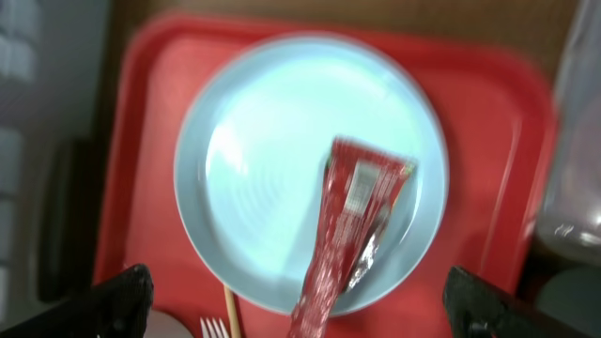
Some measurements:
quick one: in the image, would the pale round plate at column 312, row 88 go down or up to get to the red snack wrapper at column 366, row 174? down
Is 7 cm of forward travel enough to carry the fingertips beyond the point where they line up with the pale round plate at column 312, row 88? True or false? false
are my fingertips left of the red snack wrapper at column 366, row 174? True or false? true
